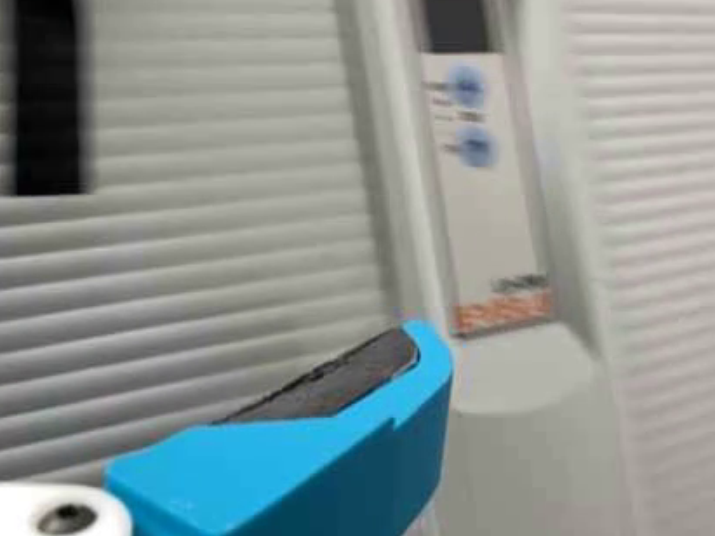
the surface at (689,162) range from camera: 8.2 inches.
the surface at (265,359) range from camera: 6.3 inches.
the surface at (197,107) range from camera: 6.1 inches.
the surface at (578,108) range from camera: 7.7 inches.
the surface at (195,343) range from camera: 6.0 inches.
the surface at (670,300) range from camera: 8.0 inches.
